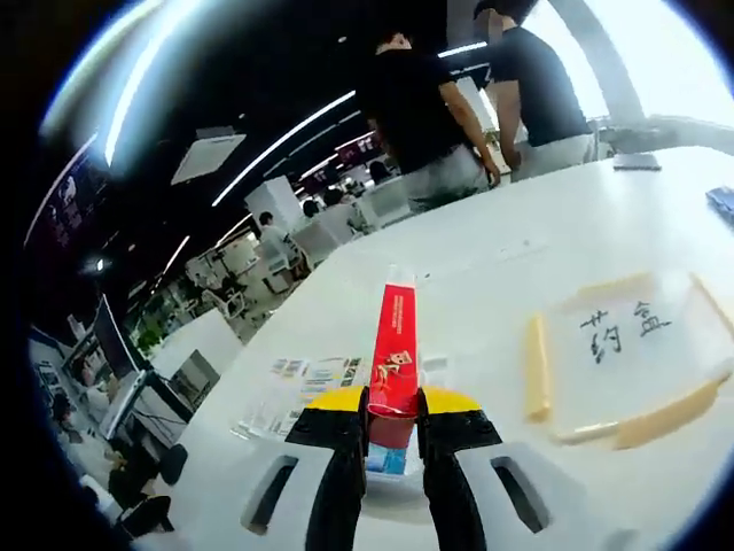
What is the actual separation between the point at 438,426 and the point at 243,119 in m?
3.956

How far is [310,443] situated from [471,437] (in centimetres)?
5.4

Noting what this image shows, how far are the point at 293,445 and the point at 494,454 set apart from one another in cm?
6.2

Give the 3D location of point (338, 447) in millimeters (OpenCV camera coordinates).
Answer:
(-16, 53, 62)

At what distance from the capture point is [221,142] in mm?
2342

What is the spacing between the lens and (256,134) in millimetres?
3016

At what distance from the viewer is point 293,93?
2.556 m

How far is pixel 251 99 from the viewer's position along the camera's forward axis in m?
2.149

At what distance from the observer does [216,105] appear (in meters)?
1.785

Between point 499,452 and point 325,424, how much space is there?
2.35 inches

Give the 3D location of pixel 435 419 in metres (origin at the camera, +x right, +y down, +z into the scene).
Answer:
(0.017, 0.054, 0.080)

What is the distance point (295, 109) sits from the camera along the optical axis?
2.979m

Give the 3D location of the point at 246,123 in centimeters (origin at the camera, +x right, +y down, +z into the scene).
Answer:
(-212.5, -228.7, 256.8)

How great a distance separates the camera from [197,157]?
2214mm

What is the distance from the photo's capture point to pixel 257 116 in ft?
8.501

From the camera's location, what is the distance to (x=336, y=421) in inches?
2.98
